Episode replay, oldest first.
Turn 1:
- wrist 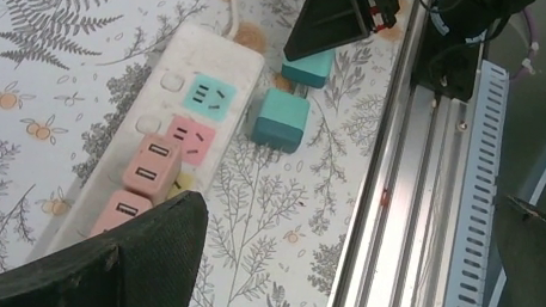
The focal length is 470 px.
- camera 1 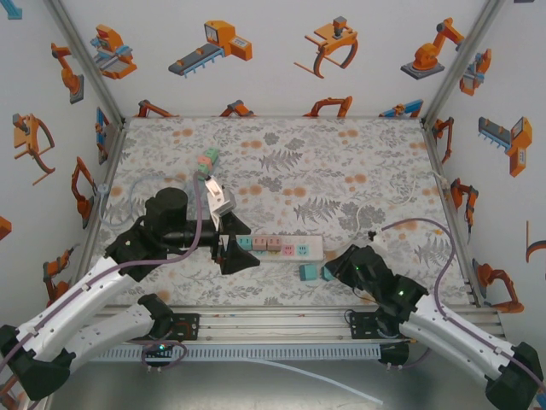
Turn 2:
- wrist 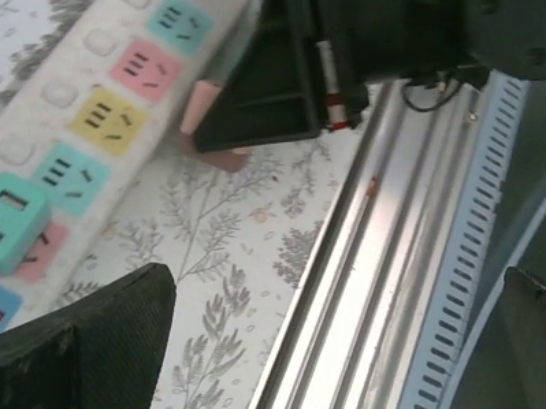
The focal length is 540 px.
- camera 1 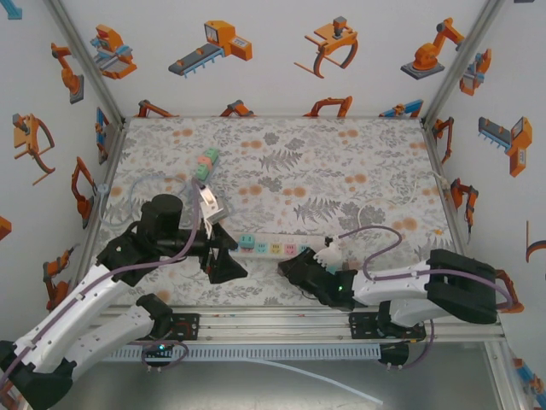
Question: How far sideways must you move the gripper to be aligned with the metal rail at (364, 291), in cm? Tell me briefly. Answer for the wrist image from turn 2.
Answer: 2.2 cm right.

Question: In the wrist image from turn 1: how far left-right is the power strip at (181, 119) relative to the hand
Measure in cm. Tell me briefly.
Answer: Close to 13.1 cm left.

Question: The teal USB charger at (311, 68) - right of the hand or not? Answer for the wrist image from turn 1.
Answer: no

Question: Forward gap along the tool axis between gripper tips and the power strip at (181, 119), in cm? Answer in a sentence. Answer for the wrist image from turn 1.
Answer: The power strip at (181, 119) is 16.7 cm ahead.

